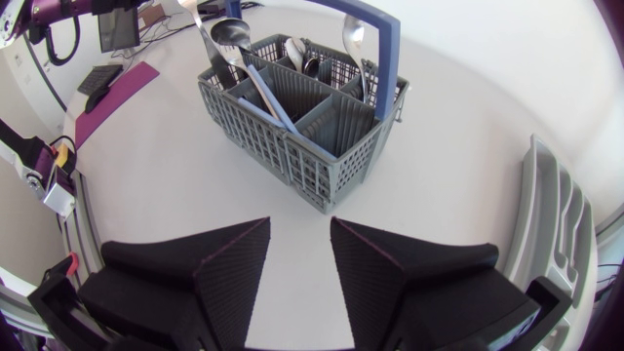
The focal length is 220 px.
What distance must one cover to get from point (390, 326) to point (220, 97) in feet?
0.828

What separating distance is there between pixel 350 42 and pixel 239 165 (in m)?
0.222

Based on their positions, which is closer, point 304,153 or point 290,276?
point 304,153

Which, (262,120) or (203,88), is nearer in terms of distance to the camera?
(262,120)

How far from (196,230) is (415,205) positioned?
0.288 m

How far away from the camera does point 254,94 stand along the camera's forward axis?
262 mm

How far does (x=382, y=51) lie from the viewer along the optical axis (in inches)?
5.40

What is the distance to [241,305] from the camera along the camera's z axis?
0.222 ft

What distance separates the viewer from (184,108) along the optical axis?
399mm

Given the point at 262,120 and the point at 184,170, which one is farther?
the point at 184,170

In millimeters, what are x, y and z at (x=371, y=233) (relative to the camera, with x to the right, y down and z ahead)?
(25, 25, 75)

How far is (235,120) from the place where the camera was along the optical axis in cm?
24.2

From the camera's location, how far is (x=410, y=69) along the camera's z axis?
1.448 ft

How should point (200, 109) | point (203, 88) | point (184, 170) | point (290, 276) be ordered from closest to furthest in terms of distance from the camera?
point (290, 276)
point (203, 88)
point (184, 170)
point (200, 109)

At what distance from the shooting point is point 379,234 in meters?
0.073

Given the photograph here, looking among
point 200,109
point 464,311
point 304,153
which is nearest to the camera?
point 464,311

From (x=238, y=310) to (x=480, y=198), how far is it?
34.8 centimetres

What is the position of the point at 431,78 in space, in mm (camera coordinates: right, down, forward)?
(297, -199, 424)

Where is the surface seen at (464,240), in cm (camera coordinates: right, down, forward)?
(21.4, 10.1, 22.4)

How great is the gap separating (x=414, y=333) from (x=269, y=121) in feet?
0.613

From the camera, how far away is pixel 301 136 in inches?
7.26

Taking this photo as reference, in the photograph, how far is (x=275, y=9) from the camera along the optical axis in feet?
2.451

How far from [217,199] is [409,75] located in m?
0.451
